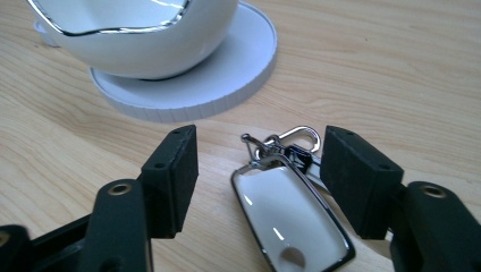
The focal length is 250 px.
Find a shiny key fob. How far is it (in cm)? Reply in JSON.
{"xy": [303, 239], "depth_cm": 11.7}
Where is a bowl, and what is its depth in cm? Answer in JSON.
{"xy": [141, 39], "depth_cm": 13.6}
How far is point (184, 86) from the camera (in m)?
0.189
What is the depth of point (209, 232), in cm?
13.8
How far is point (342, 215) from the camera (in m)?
0.136
